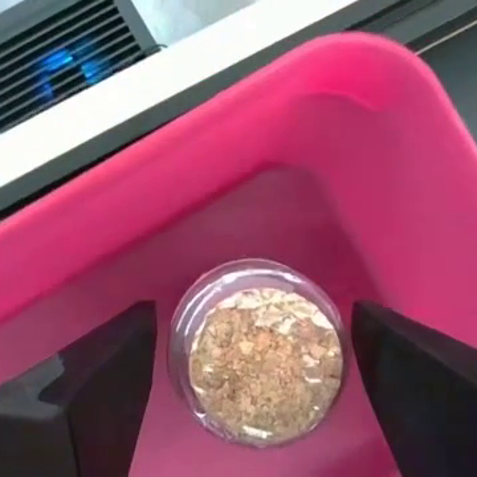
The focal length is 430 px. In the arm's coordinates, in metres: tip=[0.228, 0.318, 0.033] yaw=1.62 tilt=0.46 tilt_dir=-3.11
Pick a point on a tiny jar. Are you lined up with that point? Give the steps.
Tiny jar: pixel (259, 346)
Where the gripper would land: (256, 317)
Error right in the image ≈ -0.001 m
Error up in the image ≈ -0.005 m
Image right, in the arm's axes = (cos(yaw), sin(yaw)) = (cos(1.62), sin(1.62)) = (-0.049, 0.999)
Image up, in the arm's axes = (-sin(yaw), cos(yaw)) = (-0.999, -0.049)
Move = error right * image right + error up * image up = -0.001 * (-0.049, 0.999) + (-0.005) * (-0.999, -0.049) = (0.005, -0.001) m
Target = tip + move = (0.228, 0.318) + (0.005, -0.001) = (0.233, 0.317) m
Length of the move = sqrt(0.005^2 + (-0.001)^2) = 0.005 m
Lined up (within 0.02 m)? 0.005 < 0.02, so yes
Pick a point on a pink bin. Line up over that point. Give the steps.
Pink bin: pixel (321, 174)
Where the gripper would land: (256, 317)
Error right in the image ≈ 0.024 m
Error up in the image ≈ 0.045 m
Image right, in the arm's axes = (cos(yaw), sin(yaw)) = (cos(1.62), sin(1.62)) = (-0.049, 0.999)
Image up, in the arm's axes = (-sin(yaw), cos(yaw)) = (-0.999, -0.049)
Move = error right * image right + error up * image up = 0.024 * (-0.049, 0.999) + 0.045 * (-0.999, -0.049) = (-0.046, 0.022) m
Target = tip + move = (0.228, 0.318) + (-0.046, 0.022) = (0.182, 0.340) m
Length of the move = sqrt((-0.046)^2 + 0.022^2) = 0.051 m
Lined up to begin with (within 0.02 m)? 0.051 >= 0.02, so no
